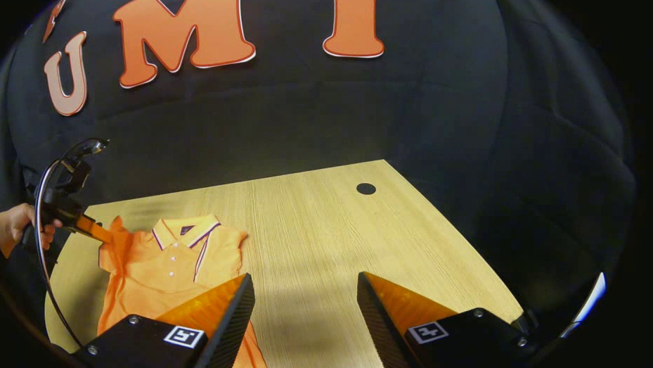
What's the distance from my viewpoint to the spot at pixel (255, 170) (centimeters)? The depth is 62.2 cm.
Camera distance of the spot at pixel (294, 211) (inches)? I'd estimate 20.1 in.
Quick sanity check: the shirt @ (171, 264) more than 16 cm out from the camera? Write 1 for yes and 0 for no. 1
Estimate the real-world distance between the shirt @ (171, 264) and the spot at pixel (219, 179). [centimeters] Somewhere around 33.8 cm.
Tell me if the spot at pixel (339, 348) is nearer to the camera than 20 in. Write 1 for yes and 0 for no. 1
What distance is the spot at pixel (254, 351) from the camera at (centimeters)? It's roughly 21.3 cm from the lens.
